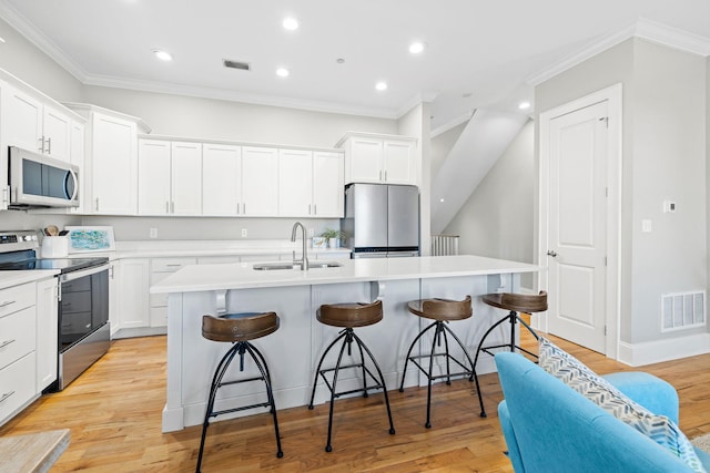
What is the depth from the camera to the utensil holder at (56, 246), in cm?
316.2
